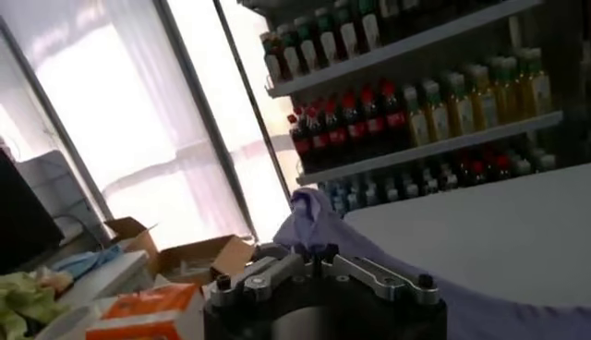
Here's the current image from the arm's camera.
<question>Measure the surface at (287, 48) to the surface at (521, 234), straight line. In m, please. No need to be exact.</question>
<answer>0.92 m.</answer>
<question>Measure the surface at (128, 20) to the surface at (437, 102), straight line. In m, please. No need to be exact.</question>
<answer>1.78 m.</answer>
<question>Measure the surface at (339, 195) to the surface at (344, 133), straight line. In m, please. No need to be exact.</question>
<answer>0.31 m.</answer>
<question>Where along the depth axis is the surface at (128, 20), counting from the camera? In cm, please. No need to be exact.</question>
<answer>178 cm.</answer>
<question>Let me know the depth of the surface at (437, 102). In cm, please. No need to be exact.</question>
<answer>102 cm.</answer>
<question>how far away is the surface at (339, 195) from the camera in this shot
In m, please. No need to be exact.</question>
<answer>1.32 m.</answer>
